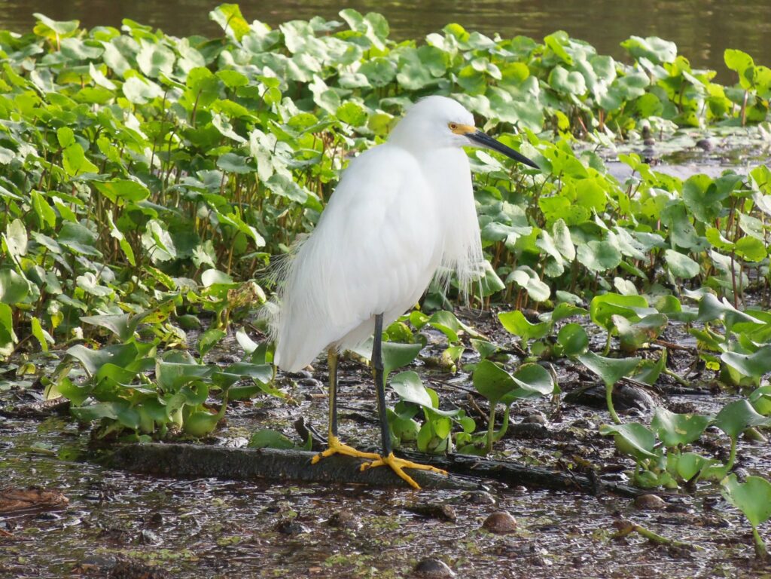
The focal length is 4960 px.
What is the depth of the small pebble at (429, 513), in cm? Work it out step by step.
Edge pixels: (407, 507), (456, 519)
Actual span ~ 5.7 cm
Apparent span = sqrt((456 - 407)**2 + (519 - 507)**2) = 50 px
Depth = focal length * actual span / apparent span = 4960 * 5.7 / 50 = 565.4 cm
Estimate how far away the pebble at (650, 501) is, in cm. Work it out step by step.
Edge pixels: (634, 503), (665, 503)
Actual span ~ 3.6 cm
Apparent span = 665 - 634 = 31 px
Depth = focal length * actual span / apparent span = 4960 * 3.6 / 31 = 576.0 cm
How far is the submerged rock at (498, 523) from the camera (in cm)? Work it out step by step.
Edge pixels: (482, 524), (517, 524)
Actual span ~ 3.9 cm
Apparent span = 517 - 482 = 35 px
Depth = focal length * actual span / apparent span = 4960 * 3.9 / 35 = 552.7 cm
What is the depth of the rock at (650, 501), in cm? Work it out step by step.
Edge pixels: (634, 502), (666, 503)
Actual span ~ 3.6 cm
Apparent span = sqrt((666 - 634)**2 + (503 - 502)**2) = 32 px
Depth = focal length * actual span / apparent span = 4960 * 3.6 / 32 = 558.0 cm
